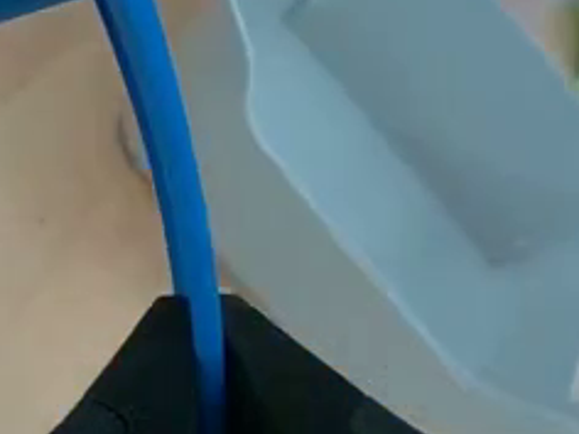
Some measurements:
Is pixel (531, 324) further back in the scene than pixel (15, 94)? (yes/no) Answer: Yes.
Is pixel (423, 150) further back in the scene than pixel (565, 408)? (yes/no) Answer: Yes.
Is pixel (442, 395) further back in the scene than pixel (376, 109)? (yes/no) Answer: No.
If I'm looking through this camera, how far away is pixel (501, 199)? (Unit: centimeters) Reply in plain English. Answer: About 38.0 cm.
I'm wondering how far pixel (442, 395) is from pixel (531, 324). (Unit: centimeters) Reply in plain English. Answer: About 11.3 cm, straight-line.
